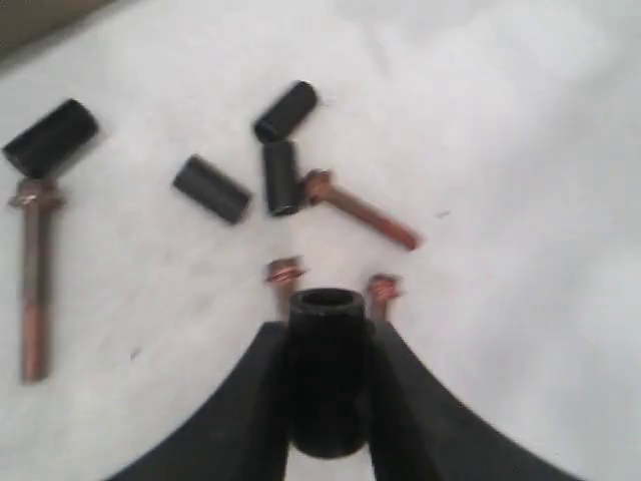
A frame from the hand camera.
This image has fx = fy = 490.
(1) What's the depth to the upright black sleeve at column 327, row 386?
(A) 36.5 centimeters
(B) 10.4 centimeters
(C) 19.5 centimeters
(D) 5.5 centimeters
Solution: B
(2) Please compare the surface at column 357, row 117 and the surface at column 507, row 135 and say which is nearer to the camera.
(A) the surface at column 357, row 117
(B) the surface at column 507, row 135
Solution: A
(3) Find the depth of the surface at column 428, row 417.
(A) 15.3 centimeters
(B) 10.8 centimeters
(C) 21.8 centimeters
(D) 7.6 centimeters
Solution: D
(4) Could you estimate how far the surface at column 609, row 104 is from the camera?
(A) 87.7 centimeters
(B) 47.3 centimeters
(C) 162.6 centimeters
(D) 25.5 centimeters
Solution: B
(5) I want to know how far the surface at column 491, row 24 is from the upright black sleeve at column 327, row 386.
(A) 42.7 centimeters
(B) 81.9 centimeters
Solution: A
